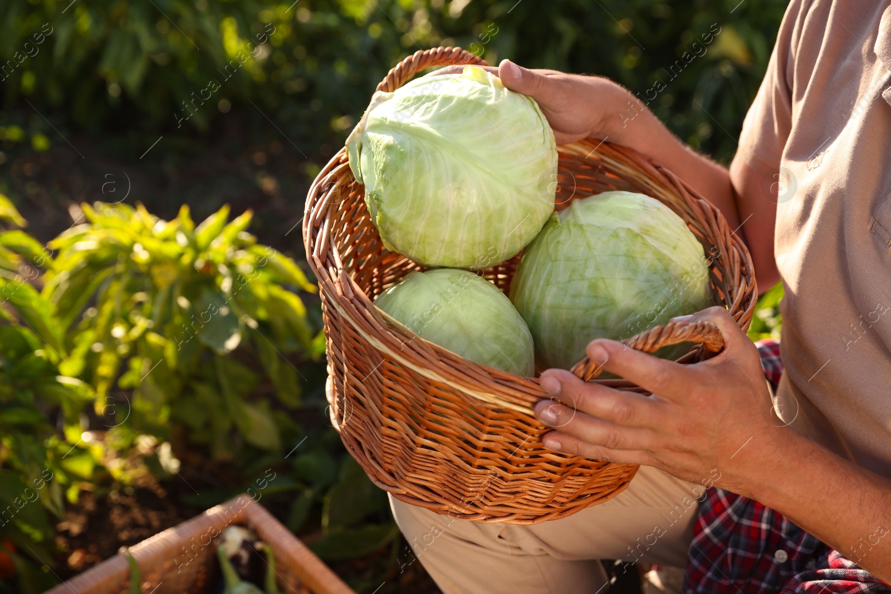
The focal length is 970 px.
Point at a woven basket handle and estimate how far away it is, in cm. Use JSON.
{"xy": [662, 339], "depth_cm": 69.1}
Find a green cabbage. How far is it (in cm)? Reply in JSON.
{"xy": [455, 169], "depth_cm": 81.9}
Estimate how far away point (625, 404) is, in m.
0.694
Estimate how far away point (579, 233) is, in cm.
85.8
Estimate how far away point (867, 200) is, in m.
0.814
